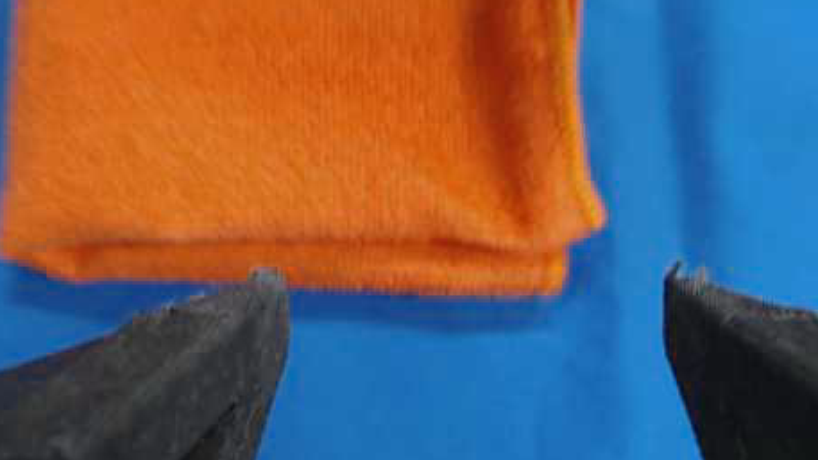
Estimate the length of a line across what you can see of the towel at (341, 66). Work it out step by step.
Physical span ≈ 14.5 cm
Edges: (9, 66), (575, 66)
Span in the image = 575 - 9 = 566 px
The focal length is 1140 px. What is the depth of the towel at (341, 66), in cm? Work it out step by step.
Distance = focal length · physical span / span in the image = 1140 · 14.5 / 566 = 29.2 cm
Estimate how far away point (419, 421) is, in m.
0.282
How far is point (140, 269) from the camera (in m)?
0.283
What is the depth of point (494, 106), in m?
0.289
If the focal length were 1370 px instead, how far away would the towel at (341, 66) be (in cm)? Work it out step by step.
Distance = focal length · physical span / span in the image = 1370 · 14.5 / 566 = 35.1 cm
